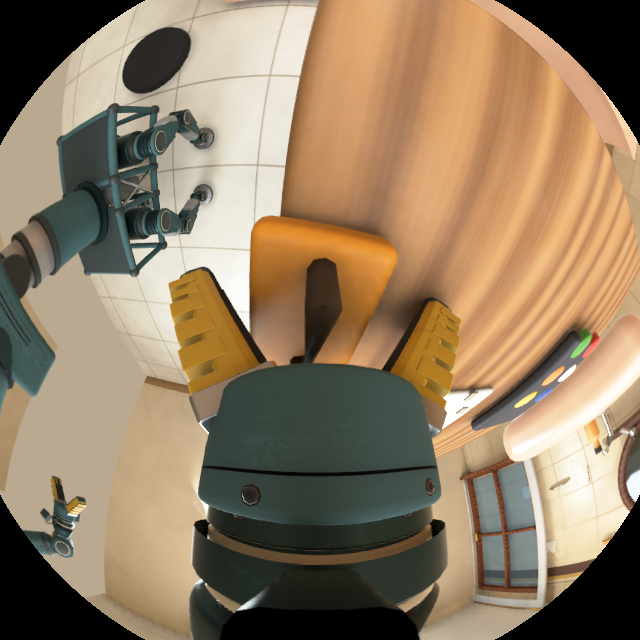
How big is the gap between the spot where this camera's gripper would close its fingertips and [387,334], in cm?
5.1

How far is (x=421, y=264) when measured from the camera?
101mm

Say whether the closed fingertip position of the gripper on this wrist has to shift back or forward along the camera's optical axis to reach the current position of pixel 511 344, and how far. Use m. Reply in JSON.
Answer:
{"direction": "forward", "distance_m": 0.034}

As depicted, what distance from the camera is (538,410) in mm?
502

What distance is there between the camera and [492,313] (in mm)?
124

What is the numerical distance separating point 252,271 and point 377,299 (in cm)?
5.5

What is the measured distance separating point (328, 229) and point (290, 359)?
0.245 feet

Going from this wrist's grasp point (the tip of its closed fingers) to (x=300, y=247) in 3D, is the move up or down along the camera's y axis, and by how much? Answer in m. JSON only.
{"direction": "up", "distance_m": 0.017}

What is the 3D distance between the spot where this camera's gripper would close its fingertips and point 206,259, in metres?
1.082

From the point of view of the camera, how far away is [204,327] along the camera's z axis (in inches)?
2.74

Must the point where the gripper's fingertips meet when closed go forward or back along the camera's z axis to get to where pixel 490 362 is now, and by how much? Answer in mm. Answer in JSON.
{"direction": "forward", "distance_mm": 51}

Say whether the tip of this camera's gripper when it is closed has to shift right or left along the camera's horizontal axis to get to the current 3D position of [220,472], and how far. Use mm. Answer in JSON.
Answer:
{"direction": "left", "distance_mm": 20}

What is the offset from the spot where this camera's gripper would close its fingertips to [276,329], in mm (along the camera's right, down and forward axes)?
(-21, 14, -12)

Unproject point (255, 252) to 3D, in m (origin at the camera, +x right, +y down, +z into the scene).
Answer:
(-0.024, -0.025, 0.078)

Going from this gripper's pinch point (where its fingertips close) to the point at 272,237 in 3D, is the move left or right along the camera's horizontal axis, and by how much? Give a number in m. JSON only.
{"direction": "left", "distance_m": 0.017}

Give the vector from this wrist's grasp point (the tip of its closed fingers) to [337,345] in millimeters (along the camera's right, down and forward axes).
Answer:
(9, 23, -4)

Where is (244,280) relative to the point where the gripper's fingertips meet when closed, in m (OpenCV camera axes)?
(-0.392, -0.196, 0.966)

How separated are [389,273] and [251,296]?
0.060 metres

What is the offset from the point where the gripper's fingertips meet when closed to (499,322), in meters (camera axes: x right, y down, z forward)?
(0.139, 0.011, 0.013)

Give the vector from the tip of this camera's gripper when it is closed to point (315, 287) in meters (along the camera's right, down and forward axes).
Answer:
(-0.001, -0.001, -0.050)
